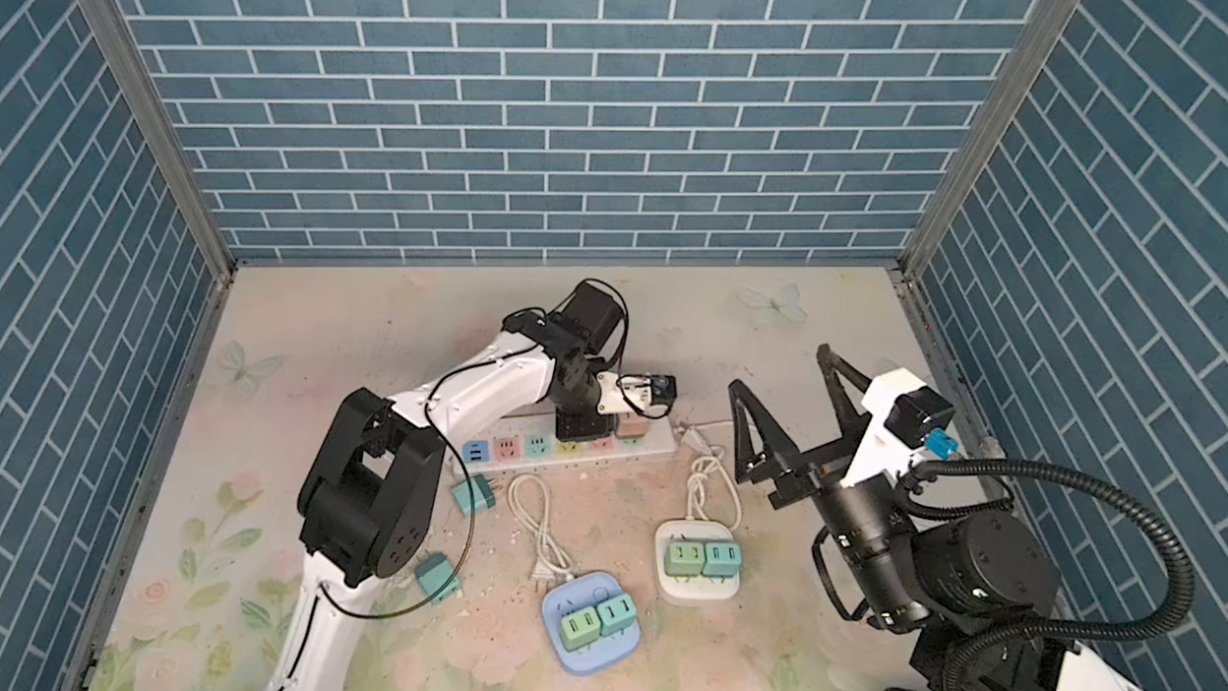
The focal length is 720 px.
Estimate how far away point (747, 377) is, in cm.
109.5
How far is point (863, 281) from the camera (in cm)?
122.8
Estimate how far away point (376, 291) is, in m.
1.214
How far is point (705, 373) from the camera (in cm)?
109.7
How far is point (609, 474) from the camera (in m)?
0.984
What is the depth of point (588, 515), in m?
0.948
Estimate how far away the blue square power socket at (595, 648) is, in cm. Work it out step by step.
Real size: about 10.5 cm
Edges: (549, 653), (641, 644)
Size in the image = sqrt((641 - 549)^2 + (653 - 644)^2) = 92 px
Distance = focal length * real size / size in the image = 720 * 10.5 / 92 = 82.2 cm
